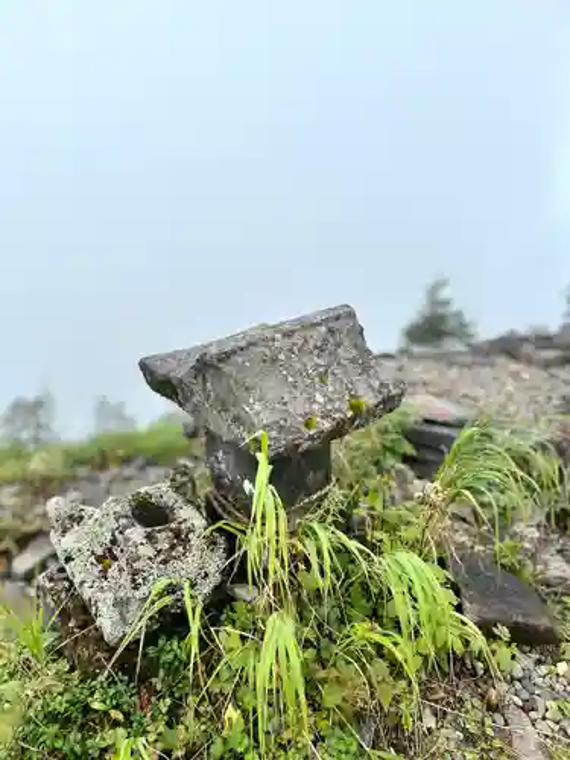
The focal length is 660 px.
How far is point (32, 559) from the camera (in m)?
2.604
